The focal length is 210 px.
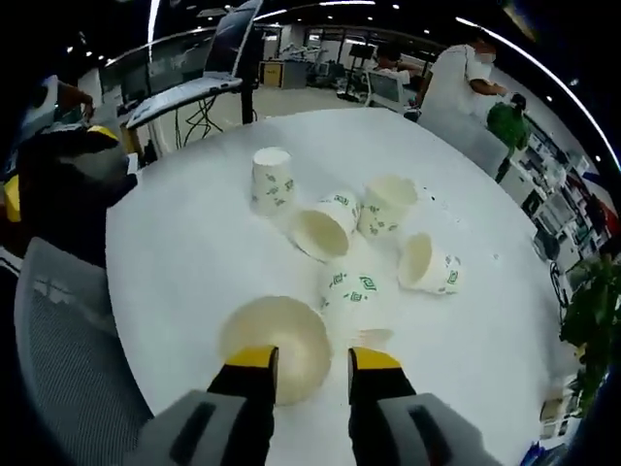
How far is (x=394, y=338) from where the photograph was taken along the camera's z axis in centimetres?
21.1

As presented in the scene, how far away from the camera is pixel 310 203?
1.054 ft

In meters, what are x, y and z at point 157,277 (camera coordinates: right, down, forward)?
(-0.206, 0.038, 0.217)

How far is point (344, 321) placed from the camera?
0.533ft

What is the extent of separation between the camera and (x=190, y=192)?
0.31 meters

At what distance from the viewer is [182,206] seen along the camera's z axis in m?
0.29

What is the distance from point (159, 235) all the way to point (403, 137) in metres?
0.76

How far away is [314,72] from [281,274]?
5.23 metres

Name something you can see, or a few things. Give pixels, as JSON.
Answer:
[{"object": "grey chair", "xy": [58, 320]}]

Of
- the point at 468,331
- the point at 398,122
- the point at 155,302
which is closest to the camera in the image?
the point at 155,302

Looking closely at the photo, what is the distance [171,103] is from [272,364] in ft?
1.57

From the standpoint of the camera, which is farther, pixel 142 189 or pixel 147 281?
pixel 142 189

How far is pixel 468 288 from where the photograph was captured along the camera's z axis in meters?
0.26

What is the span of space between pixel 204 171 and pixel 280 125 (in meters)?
0.28

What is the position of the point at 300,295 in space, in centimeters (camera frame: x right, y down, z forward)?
(-1.3, 5.4, 23.1)

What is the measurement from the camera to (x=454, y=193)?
17.04 inches

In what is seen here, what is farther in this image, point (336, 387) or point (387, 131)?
point (387, 131)

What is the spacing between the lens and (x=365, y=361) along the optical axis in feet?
0.29
